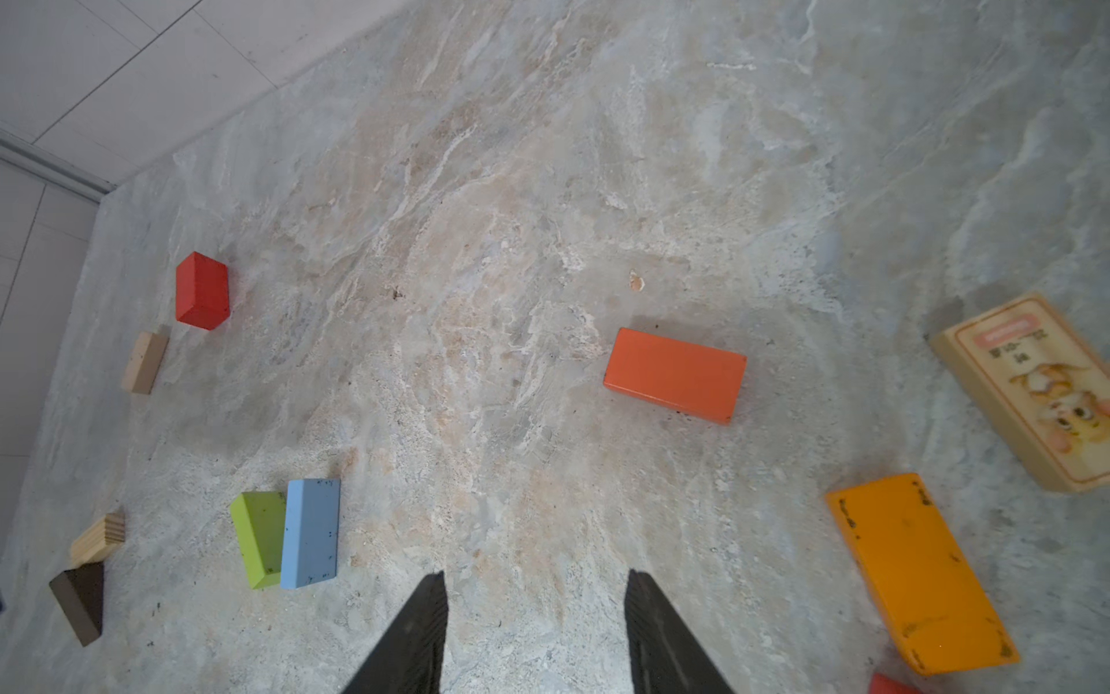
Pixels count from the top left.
The span of the orange-red block near column 675, row 373 from edge to edge is thirty millimetres.
In the real world, the longest dimension of the orange-red block near column 675, row 373 is about sixty millimetres.
In the real scene, the orange block near column 920, row 574 and the orange-red block near column 675, row 373 are separated by one hundred six millimetres, point to point.
The orange-red block near column 675, row 373 has a depth from the camera of one hundred eighty-four millimetres.
